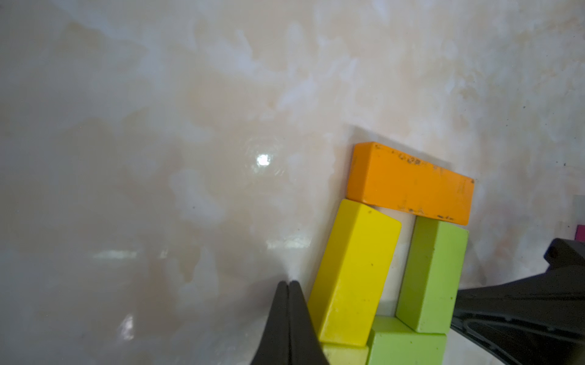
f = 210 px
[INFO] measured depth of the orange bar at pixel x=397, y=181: 0.103 m
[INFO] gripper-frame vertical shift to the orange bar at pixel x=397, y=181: 0.040 m up
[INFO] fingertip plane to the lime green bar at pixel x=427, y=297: 0.012 m
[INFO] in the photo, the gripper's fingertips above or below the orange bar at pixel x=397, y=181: below
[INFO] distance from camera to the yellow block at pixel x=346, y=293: 0.093 m
